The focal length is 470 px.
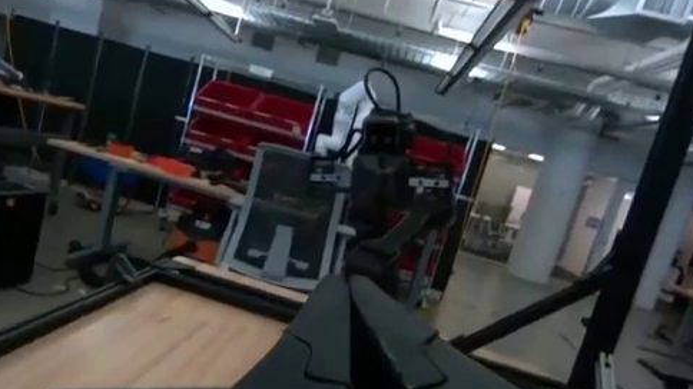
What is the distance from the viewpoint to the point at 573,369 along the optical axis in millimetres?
768

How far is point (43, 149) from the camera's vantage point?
3710mm

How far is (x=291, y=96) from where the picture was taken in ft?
12.605

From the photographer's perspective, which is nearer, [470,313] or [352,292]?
[352,292]

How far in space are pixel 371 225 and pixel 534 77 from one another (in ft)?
15.255

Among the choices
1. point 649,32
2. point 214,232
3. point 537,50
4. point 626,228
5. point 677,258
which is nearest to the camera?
point 626,228

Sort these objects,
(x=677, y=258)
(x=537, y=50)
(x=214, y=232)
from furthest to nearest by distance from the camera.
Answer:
(x=677, y=258) > (x=537, y=50) > (x=214, y=232)

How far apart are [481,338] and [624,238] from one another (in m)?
0.272

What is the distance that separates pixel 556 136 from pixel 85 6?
497.9cm

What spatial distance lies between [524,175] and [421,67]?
1.540 m

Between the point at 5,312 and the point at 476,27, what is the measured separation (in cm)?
413.9

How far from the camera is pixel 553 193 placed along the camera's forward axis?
4.886 meters

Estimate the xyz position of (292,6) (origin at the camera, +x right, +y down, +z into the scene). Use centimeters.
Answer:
(-54.9, -189.1, 473.8)

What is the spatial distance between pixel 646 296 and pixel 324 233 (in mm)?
4150

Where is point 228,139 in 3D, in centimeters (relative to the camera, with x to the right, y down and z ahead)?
(-96.6, -44.7, 375.0)

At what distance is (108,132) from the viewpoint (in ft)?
12.976

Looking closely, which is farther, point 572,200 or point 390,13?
point 572,200

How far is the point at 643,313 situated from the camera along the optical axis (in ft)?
15.926

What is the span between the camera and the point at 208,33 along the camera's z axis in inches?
189.62

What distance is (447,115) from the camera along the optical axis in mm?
4953

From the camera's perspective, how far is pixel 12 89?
3.293 meters

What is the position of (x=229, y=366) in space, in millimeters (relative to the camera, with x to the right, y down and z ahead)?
(-147, 218, 565)

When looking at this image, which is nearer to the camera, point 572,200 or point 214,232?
point 214,232
